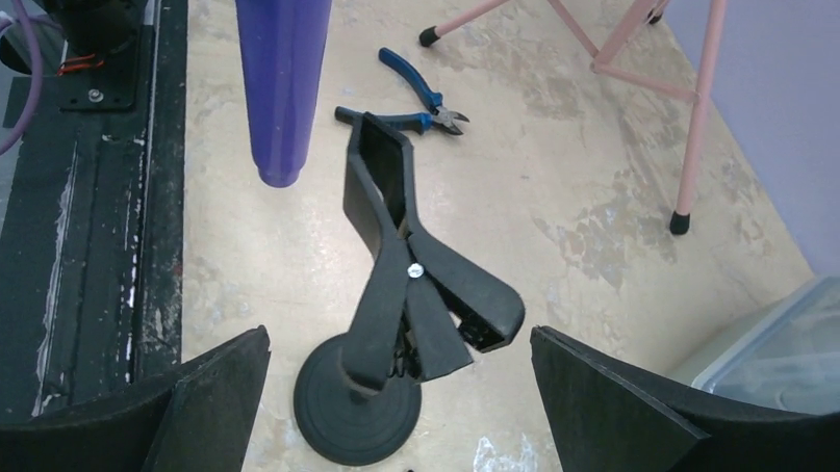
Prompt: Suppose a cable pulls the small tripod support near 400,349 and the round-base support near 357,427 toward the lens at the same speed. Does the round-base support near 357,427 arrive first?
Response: no

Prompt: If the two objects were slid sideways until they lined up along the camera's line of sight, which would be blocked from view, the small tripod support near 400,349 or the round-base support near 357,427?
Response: the round-base support

